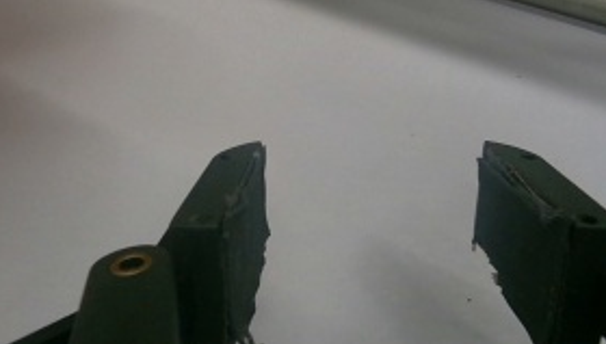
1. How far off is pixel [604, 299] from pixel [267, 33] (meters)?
0.166
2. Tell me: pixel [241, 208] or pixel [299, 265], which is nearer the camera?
pixel [241, 208]
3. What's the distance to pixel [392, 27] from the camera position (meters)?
0.194
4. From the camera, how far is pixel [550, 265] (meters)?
0.072
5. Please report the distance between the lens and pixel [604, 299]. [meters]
0.070
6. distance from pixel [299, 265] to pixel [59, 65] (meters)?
0.144
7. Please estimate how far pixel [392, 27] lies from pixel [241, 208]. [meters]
0.141
